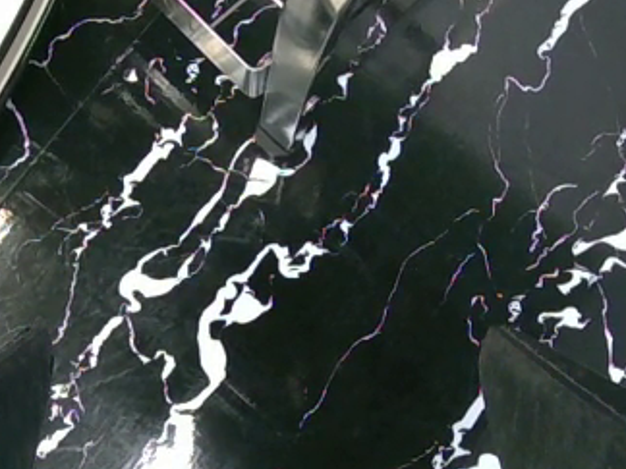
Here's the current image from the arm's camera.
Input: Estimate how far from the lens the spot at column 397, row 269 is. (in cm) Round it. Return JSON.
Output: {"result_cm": 36}
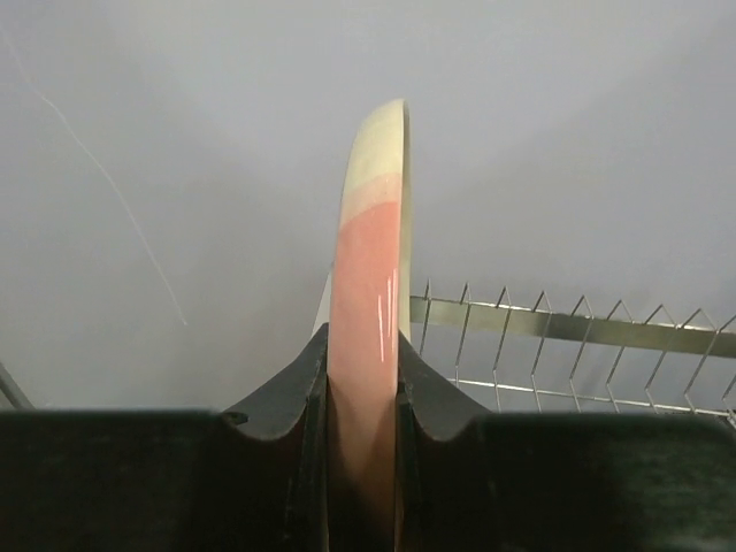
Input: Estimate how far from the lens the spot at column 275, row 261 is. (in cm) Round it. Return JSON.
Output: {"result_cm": 46}
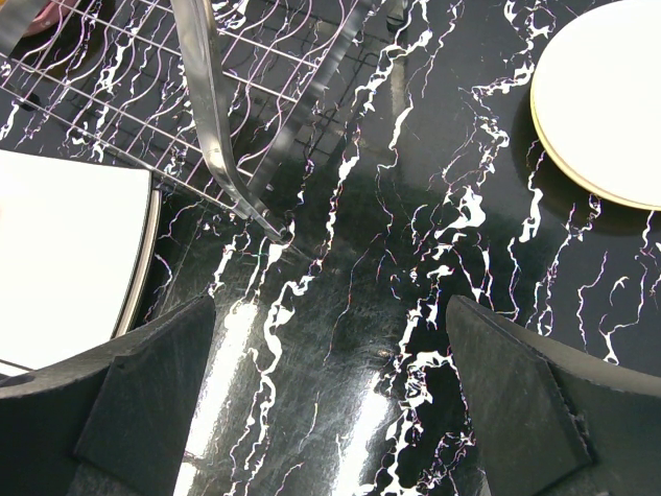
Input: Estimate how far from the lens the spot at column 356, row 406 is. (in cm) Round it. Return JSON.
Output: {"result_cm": 35}
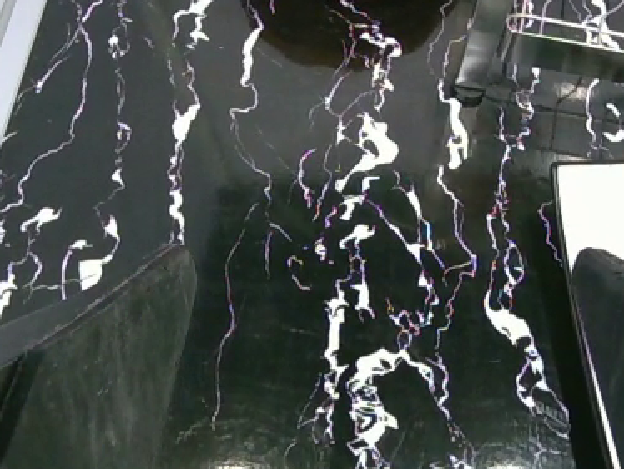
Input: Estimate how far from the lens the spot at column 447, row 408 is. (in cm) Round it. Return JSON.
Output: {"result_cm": 36}
